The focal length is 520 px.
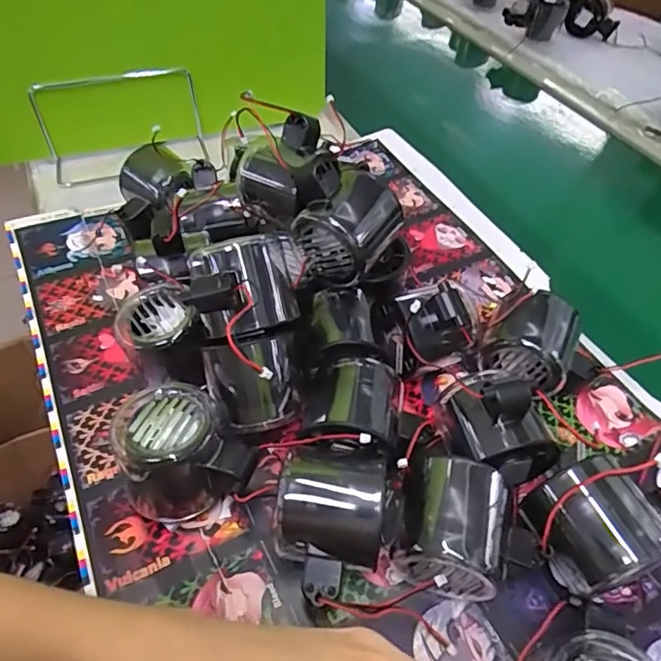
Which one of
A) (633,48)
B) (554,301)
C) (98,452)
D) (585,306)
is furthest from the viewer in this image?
(585,306)

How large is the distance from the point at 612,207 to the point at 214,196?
726mm

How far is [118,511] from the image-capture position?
11.81 inches

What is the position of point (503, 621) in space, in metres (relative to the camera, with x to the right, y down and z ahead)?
(0.090, 0.152, 0.272)

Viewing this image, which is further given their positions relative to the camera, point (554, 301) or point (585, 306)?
point (585, 306)

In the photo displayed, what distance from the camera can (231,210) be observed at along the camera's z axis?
40.5cm

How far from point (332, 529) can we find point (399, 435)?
0.07m

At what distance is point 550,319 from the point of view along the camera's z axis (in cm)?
34.2

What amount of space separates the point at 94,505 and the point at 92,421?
2.32 inches

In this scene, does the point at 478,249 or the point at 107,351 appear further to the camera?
the point at 478,249

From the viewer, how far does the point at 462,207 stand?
1.588 ft

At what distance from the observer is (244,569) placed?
0.28 meters

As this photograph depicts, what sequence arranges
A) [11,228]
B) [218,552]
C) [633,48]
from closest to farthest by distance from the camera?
[218,552] → [11,228] → [633,48]

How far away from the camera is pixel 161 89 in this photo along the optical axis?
53.9 centimetres

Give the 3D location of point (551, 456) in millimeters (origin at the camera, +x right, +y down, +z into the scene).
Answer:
(127, 73, 300)

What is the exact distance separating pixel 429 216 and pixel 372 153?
0.10 metres

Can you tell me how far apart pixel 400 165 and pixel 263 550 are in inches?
15.46

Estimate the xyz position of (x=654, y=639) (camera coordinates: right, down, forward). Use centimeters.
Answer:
(16.7, 15.9, 26.8)

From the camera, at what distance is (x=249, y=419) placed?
1.009 ft

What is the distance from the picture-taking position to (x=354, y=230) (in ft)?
1.06

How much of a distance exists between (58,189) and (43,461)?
19.56 inches

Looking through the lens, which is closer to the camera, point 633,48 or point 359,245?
point 359,245

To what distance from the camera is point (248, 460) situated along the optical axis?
288 millimetres
